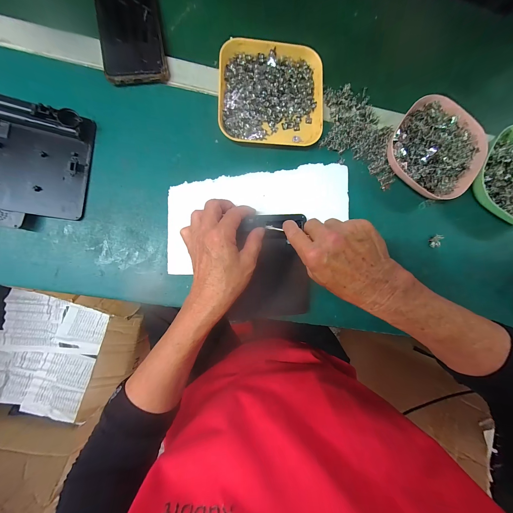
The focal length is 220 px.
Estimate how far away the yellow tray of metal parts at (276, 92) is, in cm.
31.6
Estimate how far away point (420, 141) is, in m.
0.312
